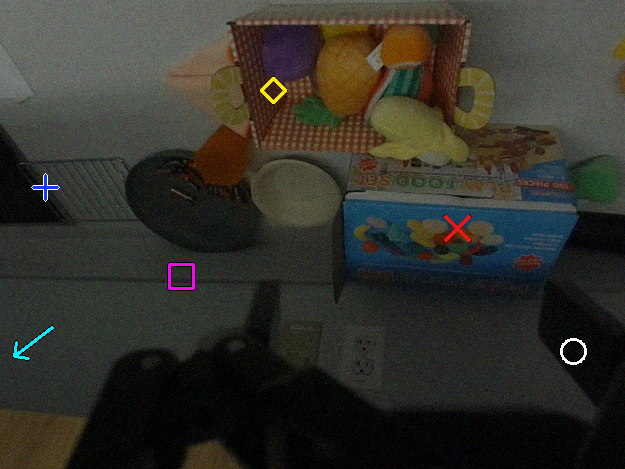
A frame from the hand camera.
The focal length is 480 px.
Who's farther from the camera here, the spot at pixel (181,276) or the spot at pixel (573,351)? The spot at pixel (181,276)
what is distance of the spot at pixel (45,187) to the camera 99.2 centimetres
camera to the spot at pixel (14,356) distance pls 92.3 centimetres
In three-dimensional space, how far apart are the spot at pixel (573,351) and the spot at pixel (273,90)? 59.4 centimetres
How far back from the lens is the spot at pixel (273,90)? 67.1 centimetres
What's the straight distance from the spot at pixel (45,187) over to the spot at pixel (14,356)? 33.5 centimetres
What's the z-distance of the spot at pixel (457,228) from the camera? 61.8 centimetres
